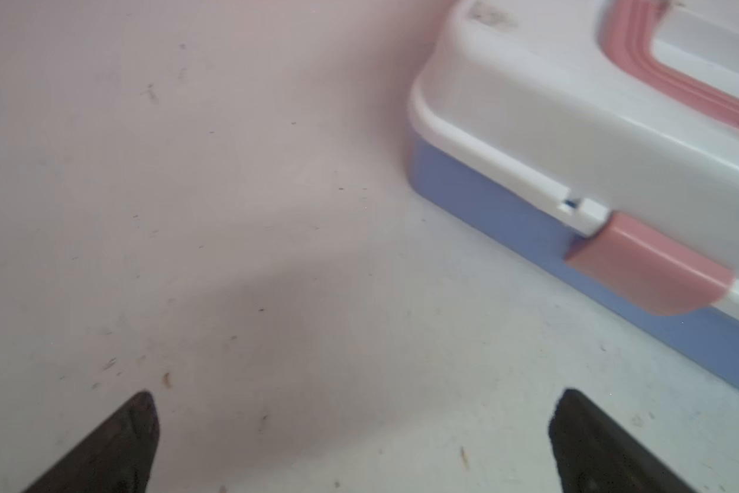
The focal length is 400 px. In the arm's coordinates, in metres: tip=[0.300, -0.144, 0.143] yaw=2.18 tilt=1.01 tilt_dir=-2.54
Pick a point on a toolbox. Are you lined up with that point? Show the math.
Toolbox: pixel (702, 119)
Where the gripper would land if lowered straight down: (345, 438)
Offset right in the picture ≈ 0.128 m
Offset up in the picture ≈ 0.089 m
Picture right, in the arm's axes = (cos(yaw), sin(yaw)) = (cos(2.18), sin(2.18)) = (-0.572, 0.820)
Picture up, in the arm's axes = (-sin(yaw), cos(yaw)) = (-0.820, -0.572)
Move = offset right × picture right + offset up × picture up = 0.128 × (-0.572, 0.820) + 0.089 × (-0.820, -0.572) = (-0.146, 0.054) m
New position = tip + move = (0.300, -0.144) + (-0.146, 0.054) = (0.154, -0.090) m
Length of the move = √((-0.146)² + 0.054²) = 0.156 m
Lined up (within 0.02 m)? 0.156 ≥ 0.02, so no
